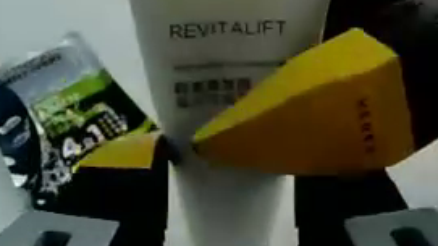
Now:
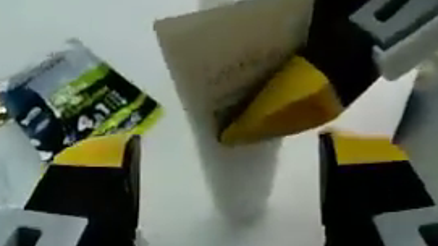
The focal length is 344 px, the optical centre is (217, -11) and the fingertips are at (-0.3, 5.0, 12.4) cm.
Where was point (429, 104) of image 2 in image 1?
out of view
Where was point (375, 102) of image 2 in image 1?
[430, 159]
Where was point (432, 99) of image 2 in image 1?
out of view
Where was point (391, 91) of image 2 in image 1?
out of view
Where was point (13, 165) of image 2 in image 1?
out of view
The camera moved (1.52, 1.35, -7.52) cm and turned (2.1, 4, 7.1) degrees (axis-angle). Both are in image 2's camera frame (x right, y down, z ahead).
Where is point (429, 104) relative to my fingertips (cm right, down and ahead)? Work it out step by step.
In image 1: out of view, so can't triangulate
Depth by eye: about 25.8 cm
Right of the camera: about 19.4 cm
Down from the camera: about 10.5 cm
Offset = (right, down, depth) - fingertips = (19.4, 10.5, 25.8) - (-0.3, 5.0, 12.4) = (19.7, 5.5, 13.4) cm
Between the fingers? no
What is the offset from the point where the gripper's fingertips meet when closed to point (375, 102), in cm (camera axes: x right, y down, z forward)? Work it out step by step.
In image 1: (430, 159)
Lens distortion: too large to triangulate
Depth by eye: about 28.4 cm
Right of the camera: about 14.8 cm
Down from the camera: about 10.6 cm
Offset = (right, down, depth) - fingertips = (14.8, 10.6, 28.4) - (-0.3, 5.0, 12.4) = (15.1, 5.6, 16.0) cm
Between the fingers? no
